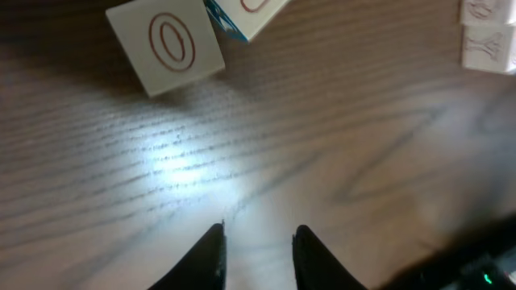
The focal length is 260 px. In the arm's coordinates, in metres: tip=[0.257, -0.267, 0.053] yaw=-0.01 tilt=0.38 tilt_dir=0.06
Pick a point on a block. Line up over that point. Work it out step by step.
Block: at (162, 27)
Going straight down, the gripper lands at: (216, 160)
Gap right in the image ≈ -0.022 m
Gap up in the image ≈ 0.069 m
Image right, in the arm's axes = (cos(yaw), sin(yaw)) = (cos(-0.01), sin(-0.01)) = (1.000, -0.010)
Image up, in the arm's axes = (-sin(yaw), cos(yaw)) = (0.010, 1.000)
Move = gap right × image right + gap up × image up = -0.022 × (1.000, -0.010) + 0.069 × (0.010, 1.000) = (-0.021, 0.069) m
New position = tip + move = (0.257, -0.267) + (-0.021, 0.069) = (0.236, -0.198) m
Distance to move = √((-0.021)² + 0.069²) = 0.072 m
Lined up already (within 0.02 m)? 0.072 ≥ 0.02, so no
